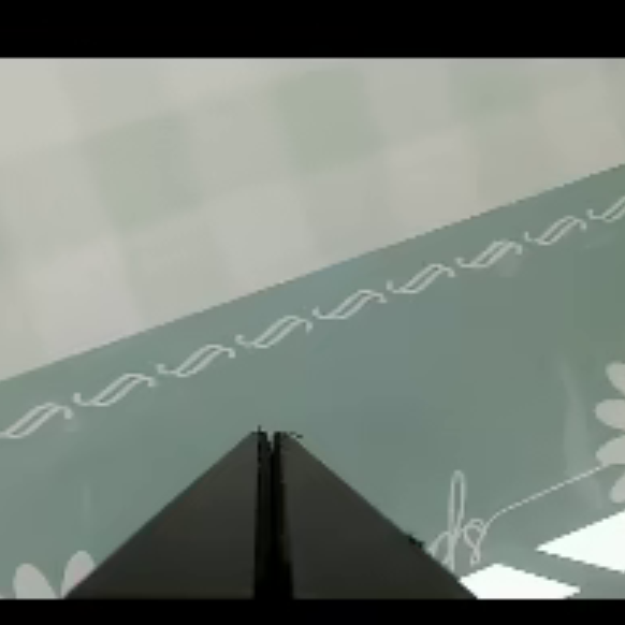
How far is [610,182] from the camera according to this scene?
1.189ft

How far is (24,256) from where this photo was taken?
28.9cm

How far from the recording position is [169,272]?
0.305 meters

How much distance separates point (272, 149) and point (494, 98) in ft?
0.339

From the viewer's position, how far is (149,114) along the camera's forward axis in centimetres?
30.1

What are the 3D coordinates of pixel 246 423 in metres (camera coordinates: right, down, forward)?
(-0.027, 0.046, 0.317)

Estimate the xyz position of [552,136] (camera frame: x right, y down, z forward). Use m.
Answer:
(0.107, -0.078, 0.353)

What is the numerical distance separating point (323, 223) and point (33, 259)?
11.6 cm

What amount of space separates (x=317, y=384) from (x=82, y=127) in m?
0.138

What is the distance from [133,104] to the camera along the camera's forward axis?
0.981 feet

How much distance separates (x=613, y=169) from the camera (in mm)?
363

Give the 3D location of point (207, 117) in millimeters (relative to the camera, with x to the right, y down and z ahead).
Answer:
(-41, -77, 308)

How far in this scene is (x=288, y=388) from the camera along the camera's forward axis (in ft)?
1.053

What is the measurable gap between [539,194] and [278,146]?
4.78 inches

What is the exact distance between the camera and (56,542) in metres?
0.295

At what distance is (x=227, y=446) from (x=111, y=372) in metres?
0.056

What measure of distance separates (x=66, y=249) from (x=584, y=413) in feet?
0.794

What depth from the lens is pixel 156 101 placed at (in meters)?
0.301
